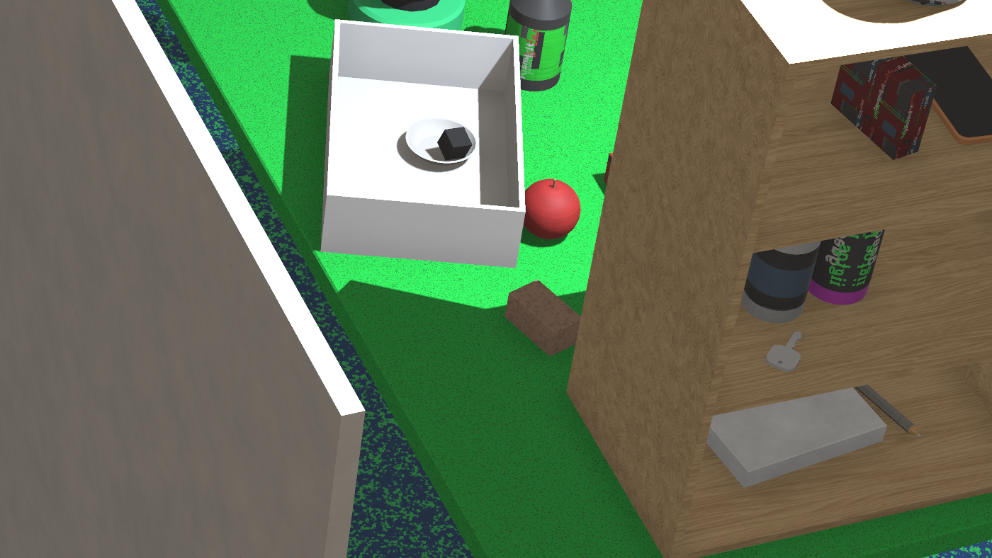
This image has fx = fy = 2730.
Which of these two is further from the camera: the box at [886, 102], the bowl at [429, 136]?

the bowl

Give the depth of the key at [785, 355] relative to the camera. Answer in m.

2.44 metres

the depth at the point at [849, 40] in m?

2.17 metres

So how far away from us is the point at [589, 66] in this picture in m?

3.07 metres

Range to the point at [918, 151] in m?

2.38 metres

Estimate how far from the lens the point at [714, 519] is. Answer in m.

2.54 metres

I'd like the distance from the camera to the point at [908, 262]. Answer in m.

2.57 metres

I'd like the distance from the camera to the point at [845, 258]. Answer in m.

2.47 metres

